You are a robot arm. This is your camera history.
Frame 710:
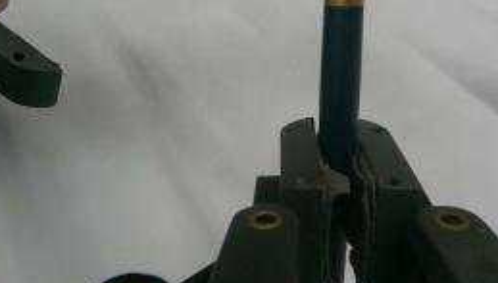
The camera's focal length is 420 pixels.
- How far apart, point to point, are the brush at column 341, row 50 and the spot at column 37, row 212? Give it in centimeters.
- ~22.8 cm
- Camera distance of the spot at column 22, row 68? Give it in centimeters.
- ~13.1 cm
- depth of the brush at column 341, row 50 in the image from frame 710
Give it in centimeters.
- ~8.1 cm
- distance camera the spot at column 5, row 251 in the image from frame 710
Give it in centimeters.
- ~24.1 cm
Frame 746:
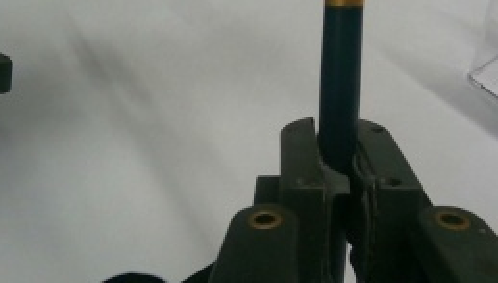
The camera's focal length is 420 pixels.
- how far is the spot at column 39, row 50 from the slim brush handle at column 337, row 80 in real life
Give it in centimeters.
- ~34.2 cm
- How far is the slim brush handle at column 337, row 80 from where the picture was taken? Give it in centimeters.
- ~8.3 cm
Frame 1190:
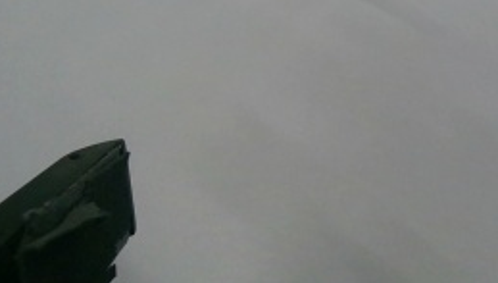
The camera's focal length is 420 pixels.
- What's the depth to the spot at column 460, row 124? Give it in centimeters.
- ~17.9 cm
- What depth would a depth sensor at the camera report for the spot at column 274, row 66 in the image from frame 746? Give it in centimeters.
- ~29.9 cm
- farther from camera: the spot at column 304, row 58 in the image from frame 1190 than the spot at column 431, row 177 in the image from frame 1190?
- yes
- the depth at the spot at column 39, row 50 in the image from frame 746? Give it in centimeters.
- ~36.1 cm
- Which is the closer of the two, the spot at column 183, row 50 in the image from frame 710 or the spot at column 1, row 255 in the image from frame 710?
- the spot at column 1, row 255 in the image from frame 710
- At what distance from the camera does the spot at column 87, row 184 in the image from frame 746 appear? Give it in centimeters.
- ~26.9 cm
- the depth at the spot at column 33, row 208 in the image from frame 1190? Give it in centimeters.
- ~6.7 cm
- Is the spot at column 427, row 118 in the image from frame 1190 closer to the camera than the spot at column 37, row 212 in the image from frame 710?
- yes
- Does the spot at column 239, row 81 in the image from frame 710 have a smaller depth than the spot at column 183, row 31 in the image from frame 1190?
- no
